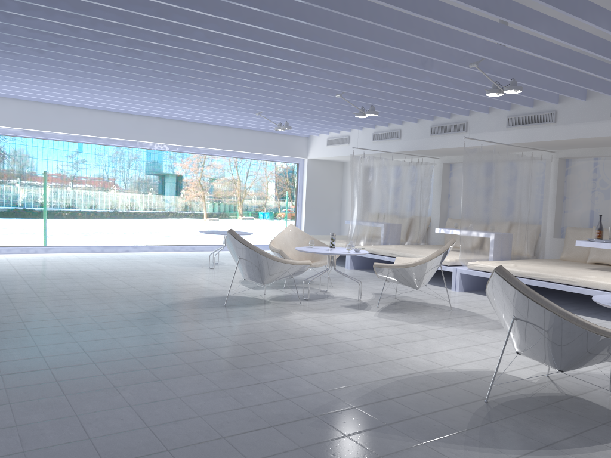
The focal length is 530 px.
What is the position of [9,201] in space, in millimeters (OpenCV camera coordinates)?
(-5516, -507, 9872)

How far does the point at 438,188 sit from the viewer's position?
31.8 ft

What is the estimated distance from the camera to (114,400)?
2690mm

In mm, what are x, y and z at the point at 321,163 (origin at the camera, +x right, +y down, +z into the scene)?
(361, -1450, 11638)

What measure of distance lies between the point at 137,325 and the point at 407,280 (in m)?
2.66

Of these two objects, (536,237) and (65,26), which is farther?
(536,237)

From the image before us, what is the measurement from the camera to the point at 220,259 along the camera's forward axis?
9.18 m

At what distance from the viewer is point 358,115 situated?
7042mm

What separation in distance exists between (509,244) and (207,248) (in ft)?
18.5

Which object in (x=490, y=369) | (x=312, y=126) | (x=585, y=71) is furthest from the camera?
(x=312, y=126)

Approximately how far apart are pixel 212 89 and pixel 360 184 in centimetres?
286

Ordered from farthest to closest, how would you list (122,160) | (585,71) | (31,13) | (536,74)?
(122,160) > (536,74) > (585,71) > (31,13)

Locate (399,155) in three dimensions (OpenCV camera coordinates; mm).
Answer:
(1732, -1358, 9755)

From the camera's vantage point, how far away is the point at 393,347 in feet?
13.0

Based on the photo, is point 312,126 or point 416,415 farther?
point 312,126

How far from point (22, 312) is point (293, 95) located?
416 centimetres

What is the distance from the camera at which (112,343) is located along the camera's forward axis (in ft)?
12.2

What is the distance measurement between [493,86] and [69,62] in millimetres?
4691

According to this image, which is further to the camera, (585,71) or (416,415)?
(585,71)

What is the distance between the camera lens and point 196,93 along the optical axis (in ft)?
24.0

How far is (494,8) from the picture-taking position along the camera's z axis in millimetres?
3774

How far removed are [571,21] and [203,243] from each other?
28.5ft

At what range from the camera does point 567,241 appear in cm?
756
